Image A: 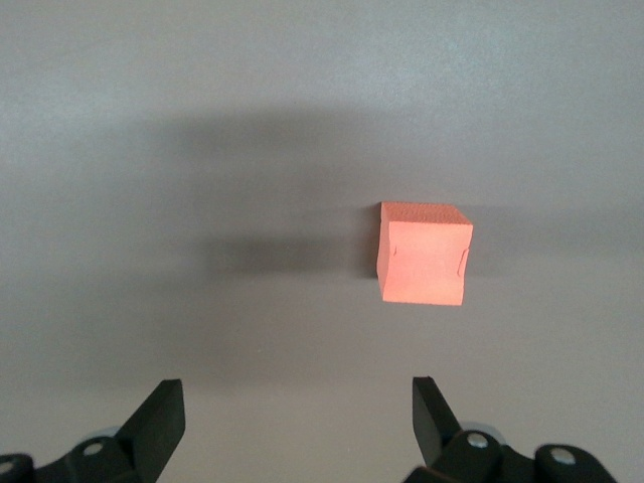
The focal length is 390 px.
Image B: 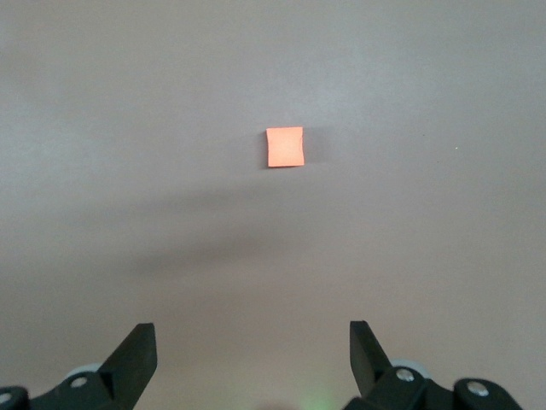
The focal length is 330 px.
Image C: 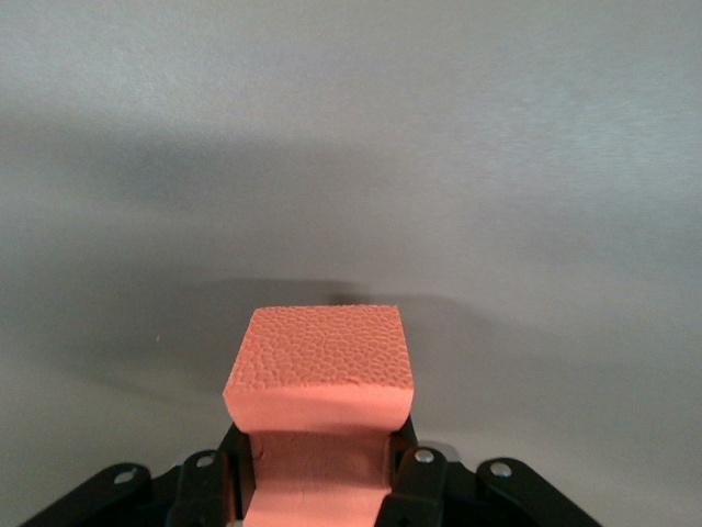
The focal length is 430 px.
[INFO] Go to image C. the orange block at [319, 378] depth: 5.2 inches
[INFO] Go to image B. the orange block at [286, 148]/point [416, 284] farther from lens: Point [416, 284]
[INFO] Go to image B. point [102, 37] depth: 22.4 inches
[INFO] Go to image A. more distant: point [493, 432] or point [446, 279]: Point [493, 432]
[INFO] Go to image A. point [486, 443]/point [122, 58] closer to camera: Point [486, 443]
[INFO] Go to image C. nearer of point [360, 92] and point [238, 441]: Point [238, 441]
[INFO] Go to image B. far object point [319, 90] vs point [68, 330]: Point [68, 330]
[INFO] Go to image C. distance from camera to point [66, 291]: 9.0 inches
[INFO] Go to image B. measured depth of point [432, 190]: 24.4 inches
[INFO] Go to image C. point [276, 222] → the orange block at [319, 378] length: 4.0 inches
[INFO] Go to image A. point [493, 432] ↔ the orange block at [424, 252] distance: 9.8 inches
